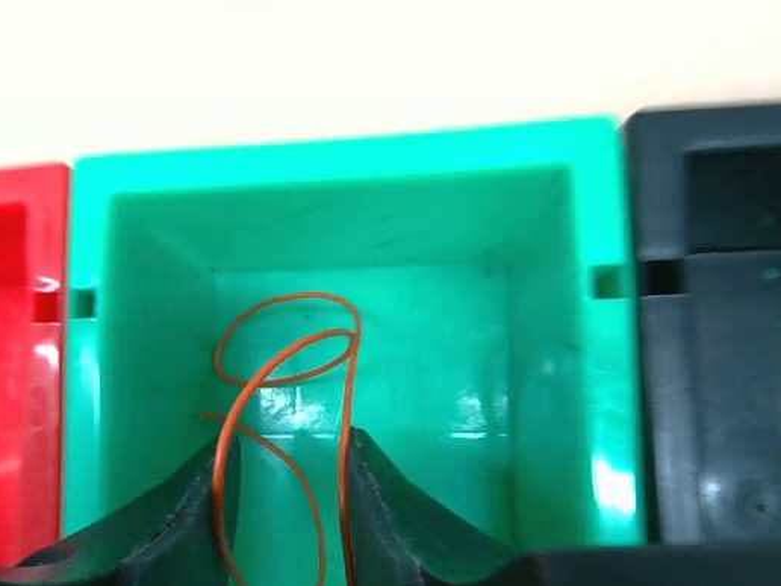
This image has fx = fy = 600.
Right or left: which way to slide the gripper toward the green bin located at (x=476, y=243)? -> right
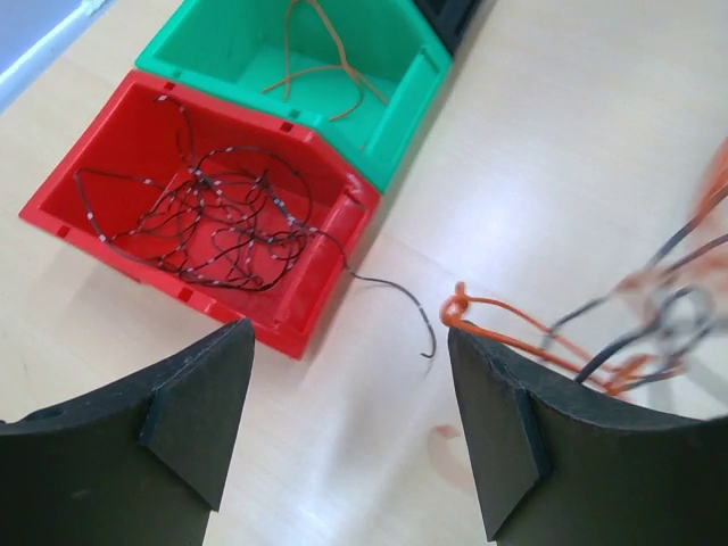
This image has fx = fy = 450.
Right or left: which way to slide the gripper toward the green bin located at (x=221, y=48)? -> left
